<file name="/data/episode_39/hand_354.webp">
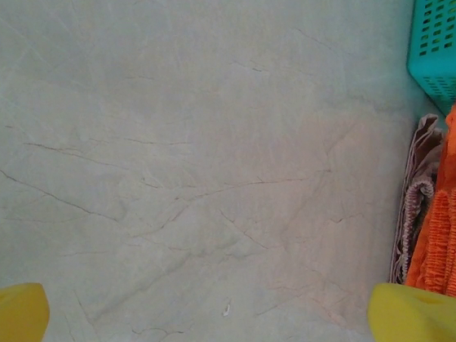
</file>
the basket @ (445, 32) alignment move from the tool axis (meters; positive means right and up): 0.279, 0.065
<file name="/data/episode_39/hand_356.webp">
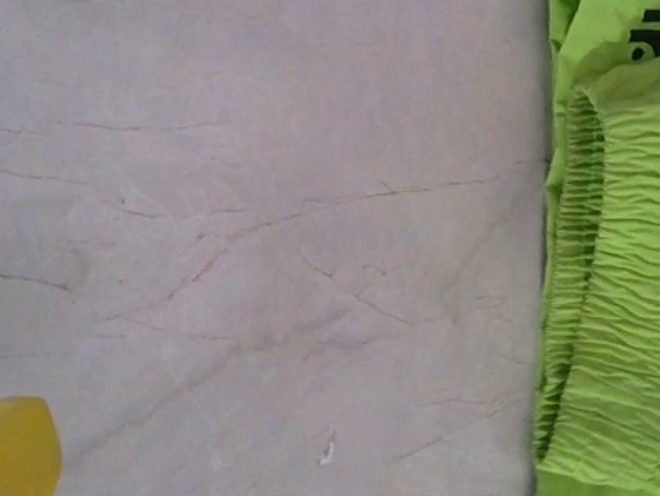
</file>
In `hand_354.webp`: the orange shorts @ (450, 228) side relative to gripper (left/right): right
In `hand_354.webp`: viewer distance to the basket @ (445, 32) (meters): 0.367
